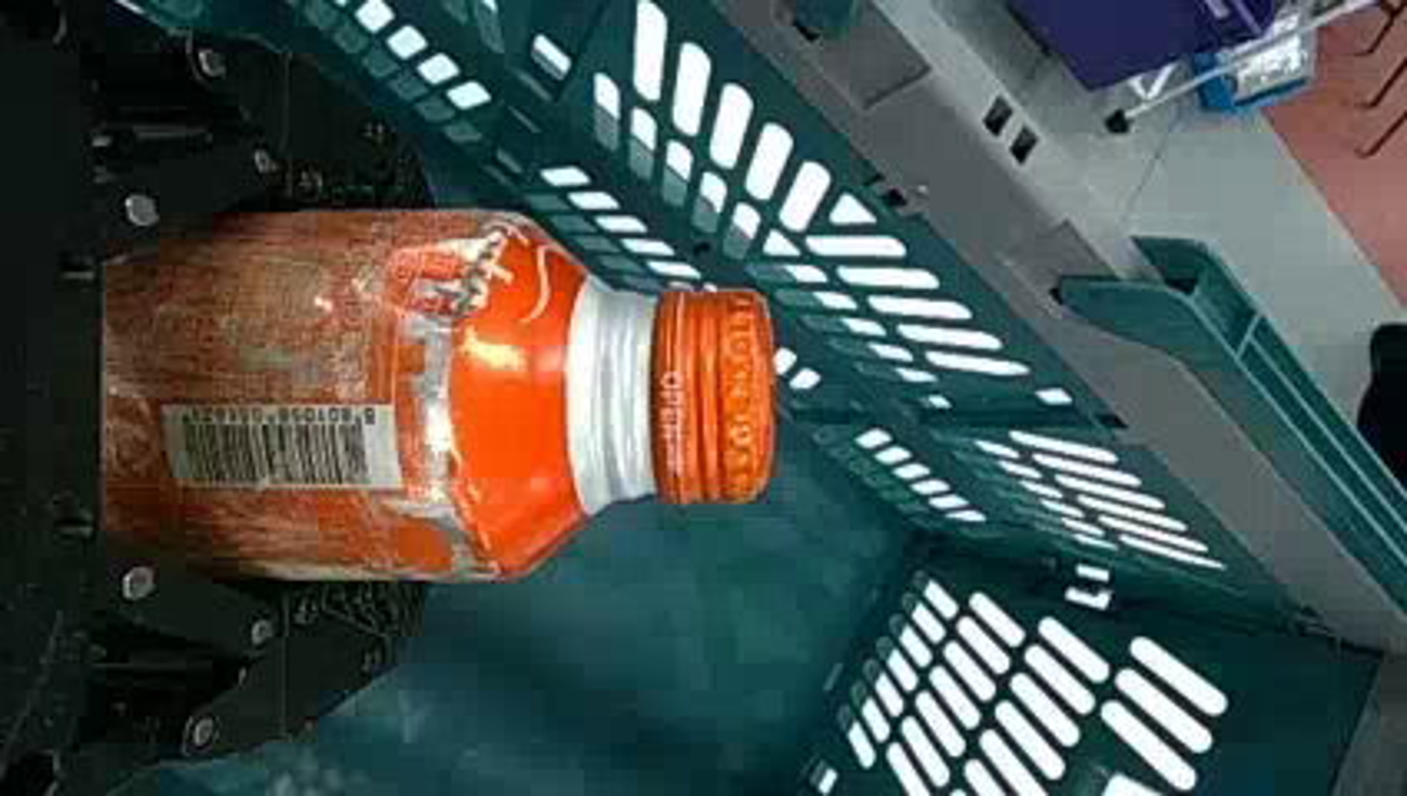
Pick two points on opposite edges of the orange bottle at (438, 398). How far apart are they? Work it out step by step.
Actual size ~ 6.5 cm
Edge pixels: (438, 213), (438, 578)
Apparent size = 578 - 213 = 365 px
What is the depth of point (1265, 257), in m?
1.824
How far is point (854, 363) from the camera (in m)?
0.264
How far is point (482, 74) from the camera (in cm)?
23.6
